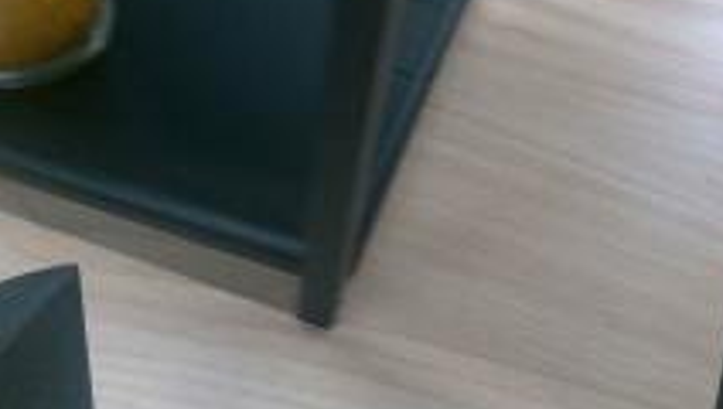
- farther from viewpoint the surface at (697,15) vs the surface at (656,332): The surface at (697,15)
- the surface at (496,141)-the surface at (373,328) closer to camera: The surface at (373,328)
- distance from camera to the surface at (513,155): 28 cm
